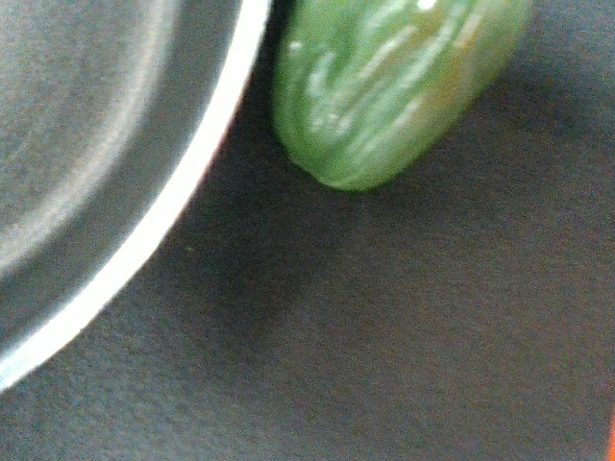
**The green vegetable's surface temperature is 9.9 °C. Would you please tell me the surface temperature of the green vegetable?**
The green vegetable's surface temperature is 9.9 °C.

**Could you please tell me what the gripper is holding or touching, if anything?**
Nothing that can be seen

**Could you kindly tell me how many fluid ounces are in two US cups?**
16 US fluid ounces

**How far away from the viewer does the pan @ x=106, y=163 sit? (Unit: centimeters) Just the number.**
14.5

**Does the surface at x=413, y=165 sit beyond the 7 cm mark from the camera? Yes or no?**
Yes

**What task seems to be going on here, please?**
It may be picking up or moving a green vegetable near a round, metal-rimmed pan, though the photo doesn't make this certain.

**Check which of the surface at x=341, y=418 and the green pepper @ x=383, y=87 is farther from the camera.**
surface at x=341, y=418

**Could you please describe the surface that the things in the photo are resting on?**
They are resting on a dark, plain surface.

